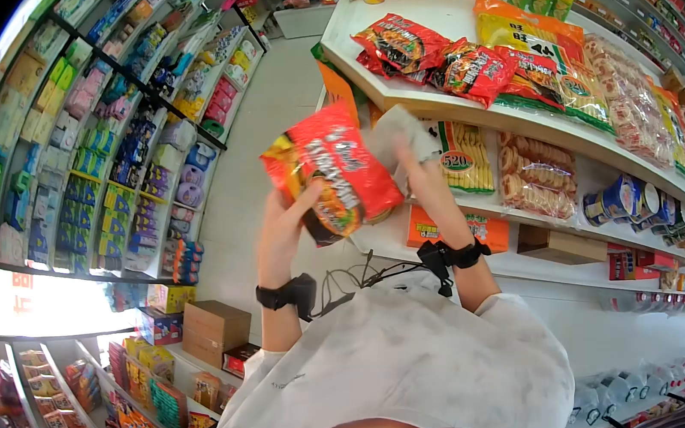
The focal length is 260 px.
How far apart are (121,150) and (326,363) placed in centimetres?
165.2

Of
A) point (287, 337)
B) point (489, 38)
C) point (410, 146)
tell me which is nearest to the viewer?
point (410, 146)

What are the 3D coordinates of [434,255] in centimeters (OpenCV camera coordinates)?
(13.9, 6.3, 38.0)

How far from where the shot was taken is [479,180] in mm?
688

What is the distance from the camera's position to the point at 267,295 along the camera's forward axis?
1.218ft

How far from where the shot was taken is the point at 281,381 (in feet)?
0.977

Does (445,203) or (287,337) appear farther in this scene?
(287,337)

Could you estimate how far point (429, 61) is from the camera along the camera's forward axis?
1.581 feet

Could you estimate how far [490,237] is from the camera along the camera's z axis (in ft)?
2.749

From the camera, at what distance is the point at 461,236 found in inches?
13.67

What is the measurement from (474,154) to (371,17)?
1.753ft

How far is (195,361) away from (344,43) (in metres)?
1.892

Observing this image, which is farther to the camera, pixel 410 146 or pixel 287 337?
pixel 287 337

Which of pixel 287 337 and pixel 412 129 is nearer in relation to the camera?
pixel 412 129

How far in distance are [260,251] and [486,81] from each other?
51.7 centimetres

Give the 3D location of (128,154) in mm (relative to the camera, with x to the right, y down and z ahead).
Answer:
(-1262, -372, 1147)

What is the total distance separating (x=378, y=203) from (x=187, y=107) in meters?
1.880

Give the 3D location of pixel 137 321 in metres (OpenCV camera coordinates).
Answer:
(-1.500, 0.740, 1.355)

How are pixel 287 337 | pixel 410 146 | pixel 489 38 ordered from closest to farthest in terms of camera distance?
pixel 410 146 → pixel 287 337 → pixel 489 38

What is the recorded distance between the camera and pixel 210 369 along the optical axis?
1.312 m

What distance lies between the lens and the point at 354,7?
2.107ft

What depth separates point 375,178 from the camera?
1.218 feet

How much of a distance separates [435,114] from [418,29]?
0.344 m
